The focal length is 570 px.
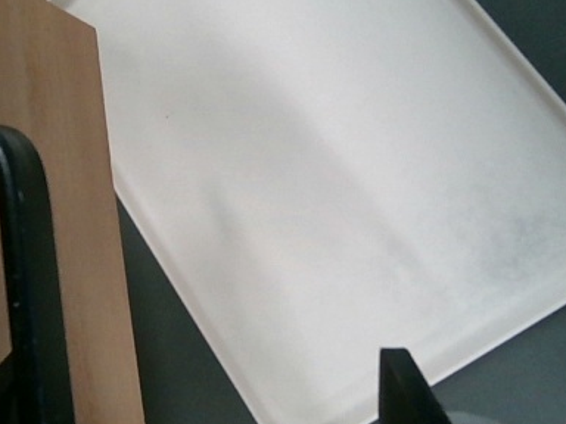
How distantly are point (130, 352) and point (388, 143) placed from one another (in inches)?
8.66

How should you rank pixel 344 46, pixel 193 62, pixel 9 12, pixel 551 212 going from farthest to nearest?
pixel 193 62 → pixel 344 46 → pixel 551 212 → pixel 9 12

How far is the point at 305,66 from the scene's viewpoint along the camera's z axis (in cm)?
38.5

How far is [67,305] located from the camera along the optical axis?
196mm

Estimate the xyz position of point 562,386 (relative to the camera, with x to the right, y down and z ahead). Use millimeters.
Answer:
(165, 103, 357)

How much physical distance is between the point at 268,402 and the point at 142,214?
0.159m

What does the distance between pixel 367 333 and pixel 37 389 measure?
284 millimetres

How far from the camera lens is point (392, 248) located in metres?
0.376

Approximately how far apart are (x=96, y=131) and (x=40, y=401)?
0.453ft

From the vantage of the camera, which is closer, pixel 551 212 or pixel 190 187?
pixel 551 212

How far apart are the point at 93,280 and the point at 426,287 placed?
227 mm

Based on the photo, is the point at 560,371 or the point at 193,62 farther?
the point at 193,62

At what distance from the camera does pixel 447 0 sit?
36.3cm

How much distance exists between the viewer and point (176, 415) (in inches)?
16.32

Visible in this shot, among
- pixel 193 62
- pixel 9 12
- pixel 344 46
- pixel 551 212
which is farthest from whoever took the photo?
pixel 193 62

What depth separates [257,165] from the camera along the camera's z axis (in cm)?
39.5

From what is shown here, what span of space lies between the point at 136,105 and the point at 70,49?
0.191 metres

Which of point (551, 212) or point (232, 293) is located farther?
point (232, 293)

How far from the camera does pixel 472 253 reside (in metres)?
0.365

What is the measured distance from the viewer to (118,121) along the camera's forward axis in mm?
417

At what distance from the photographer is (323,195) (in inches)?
15.15

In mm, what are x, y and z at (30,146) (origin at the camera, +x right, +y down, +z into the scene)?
(-62, -16, 135)

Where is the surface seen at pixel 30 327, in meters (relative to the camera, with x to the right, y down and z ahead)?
(-0.055, 0.025, 0.121)
